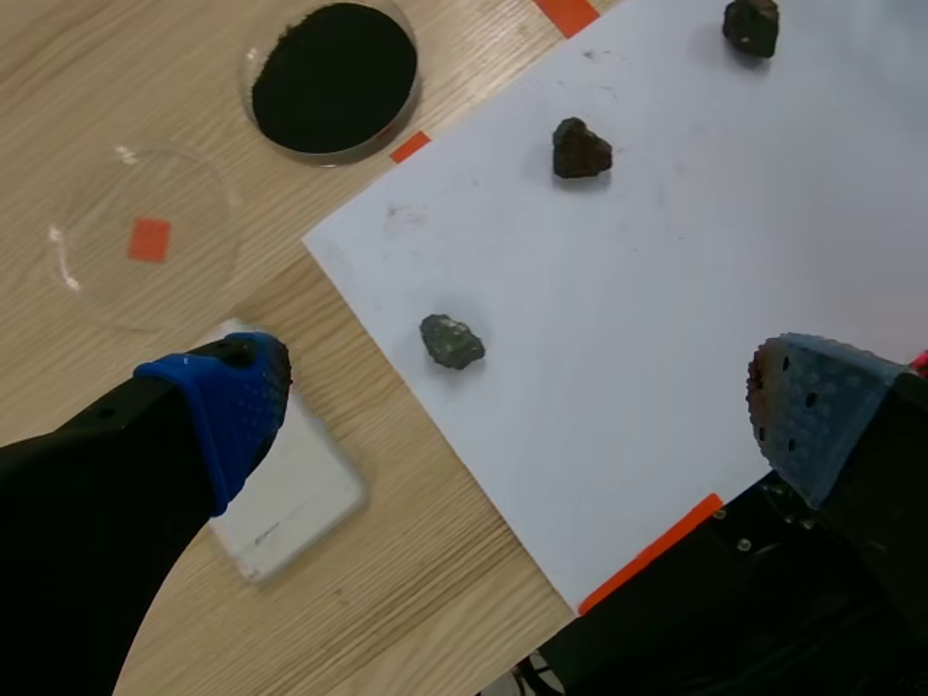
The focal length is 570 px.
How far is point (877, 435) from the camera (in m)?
0.08
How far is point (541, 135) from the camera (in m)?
0.27
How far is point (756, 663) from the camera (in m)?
0.23
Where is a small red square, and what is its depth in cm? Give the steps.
Pixel: (150, 232)
Edge pixels: (146, 260), (152, 220)
Span in pixels = √((152 - 146)² + (260 - 220)²) = 40 px
Actual span ≈ 2.0 cm
Depth = focal length · actual span / span in pixels = 570 · 2.0 / 40 = 28.5 cm
